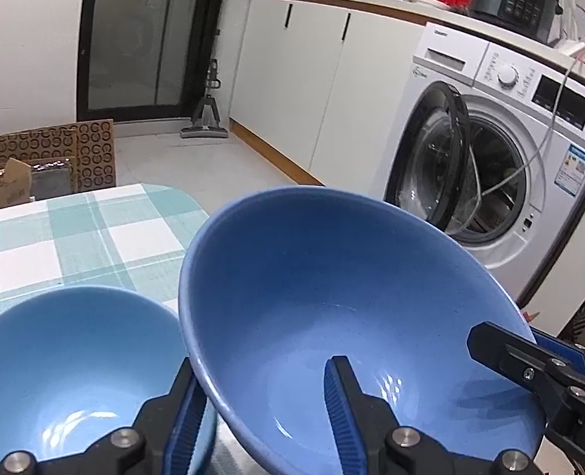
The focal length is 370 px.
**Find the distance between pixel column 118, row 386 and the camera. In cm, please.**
23.0 centimetres

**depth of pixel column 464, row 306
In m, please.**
0.189 metres

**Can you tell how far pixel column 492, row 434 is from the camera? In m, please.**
0.136 metres

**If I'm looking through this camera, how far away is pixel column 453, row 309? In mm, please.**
192 millimetres

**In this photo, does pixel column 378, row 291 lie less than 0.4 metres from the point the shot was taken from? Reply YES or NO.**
YES

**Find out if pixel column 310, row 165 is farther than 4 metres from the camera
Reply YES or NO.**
NO

